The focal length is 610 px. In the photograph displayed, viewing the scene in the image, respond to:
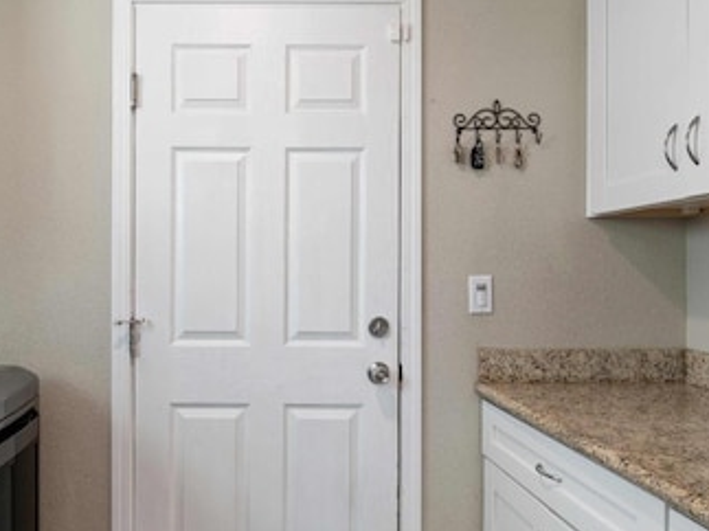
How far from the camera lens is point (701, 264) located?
207cm

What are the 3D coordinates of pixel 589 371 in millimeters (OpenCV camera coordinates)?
(727, 343, 2054)

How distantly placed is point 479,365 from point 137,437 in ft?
3.66

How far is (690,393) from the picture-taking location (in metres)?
1.90

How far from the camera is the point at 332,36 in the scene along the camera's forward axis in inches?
76.6

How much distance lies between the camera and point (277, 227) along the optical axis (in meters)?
1.90

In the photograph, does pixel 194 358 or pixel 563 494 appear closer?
pixel 563 494

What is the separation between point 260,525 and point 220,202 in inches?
40.4

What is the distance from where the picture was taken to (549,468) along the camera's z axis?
1.55 m

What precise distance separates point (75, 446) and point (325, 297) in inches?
36.3

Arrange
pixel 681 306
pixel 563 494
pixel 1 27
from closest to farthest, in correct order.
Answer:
pixel 563 494
pixel 1 27
pixel 681 306

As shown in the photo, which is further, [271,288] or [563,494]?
[271,288]

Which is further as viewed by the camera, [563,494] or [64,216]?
[64,216]

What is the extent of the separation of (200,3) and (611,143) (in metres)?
1.32

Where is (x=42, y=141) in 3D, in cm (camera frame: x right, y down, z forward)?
(-100, -40, 182)

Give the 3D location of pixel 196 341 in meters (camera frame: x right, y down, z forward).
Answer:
(-0.51, 0.24, 1.86)

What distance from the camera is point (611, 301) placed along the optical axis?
2092 mm

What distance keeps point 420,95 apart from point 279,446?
1195 mm

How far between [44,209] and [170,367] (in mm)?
642

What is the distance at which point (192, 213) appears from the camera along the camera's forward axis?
1863mm

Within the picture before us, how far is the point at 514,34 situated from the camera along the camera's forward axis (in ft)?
6.77

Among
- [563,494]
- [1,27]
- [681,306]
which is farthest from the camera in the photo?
[681,306]

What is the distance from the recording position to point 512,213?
2.05 meters
